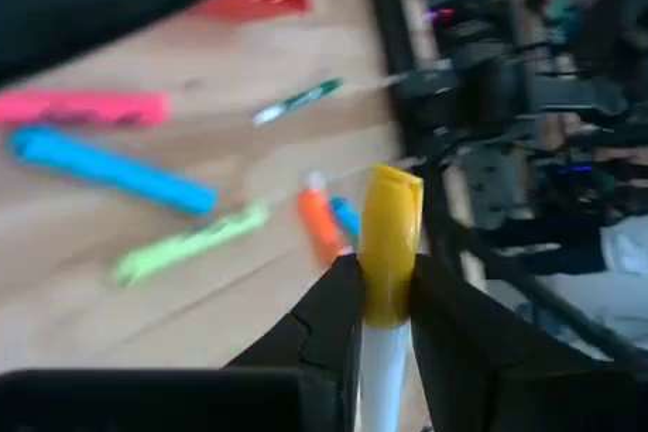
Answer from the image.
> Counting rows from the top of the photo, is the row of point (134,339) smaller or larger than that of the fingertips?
Larger
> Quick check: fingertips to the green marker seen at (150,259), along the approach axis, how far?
14.5 centimeters
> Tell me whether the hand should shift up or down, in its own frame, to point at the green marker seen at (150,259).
Down
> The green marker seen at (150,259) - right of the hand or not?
No
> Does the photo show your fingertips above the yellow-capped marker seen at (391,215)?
No
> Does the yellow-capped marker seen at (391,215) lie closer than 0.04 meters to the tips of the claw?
Yes
